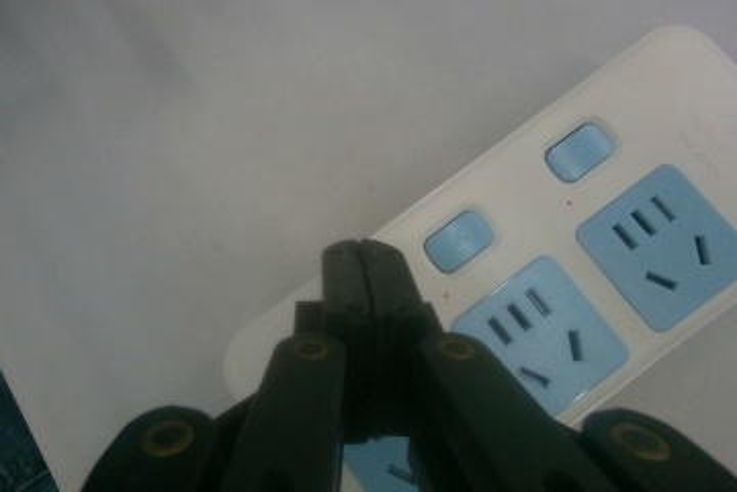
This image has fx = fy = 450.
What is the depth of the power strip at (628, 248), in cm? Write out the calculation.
Actual size ≈ 6.9 cm
Opposite edges: (532, 119), (691, 332)
Size in pixels = √((691 − 532)² + (332 − 119)²) = 266 px
Depth = focal length × actual size ÷ size in pixels = 450 × 6.9 ÷ 266 = 11.7 cm
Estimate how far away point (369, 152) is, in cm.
15.8
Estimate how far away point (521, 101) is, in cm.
15.6
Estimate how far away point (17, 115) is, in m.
0.170
